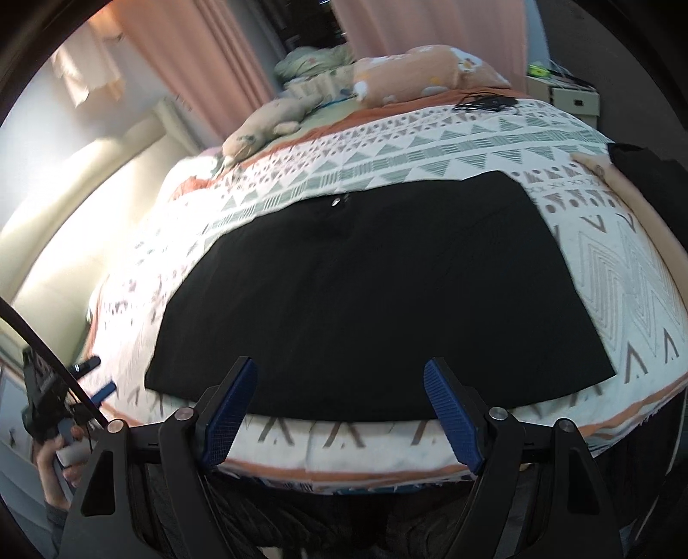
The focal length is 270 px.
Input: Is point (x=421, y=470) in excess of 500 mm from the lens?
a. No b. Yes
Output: a.
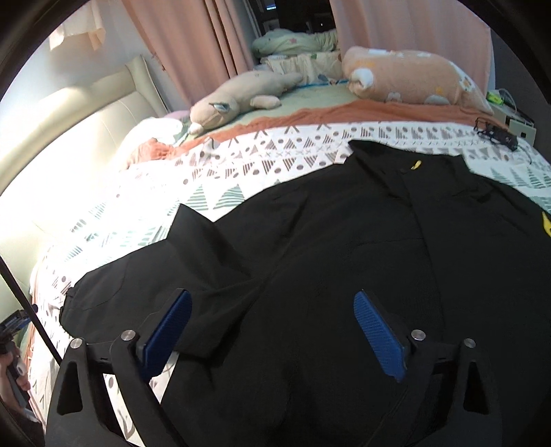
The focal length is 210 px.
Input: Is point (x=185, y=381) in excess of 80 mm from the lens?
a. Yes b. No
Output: a.
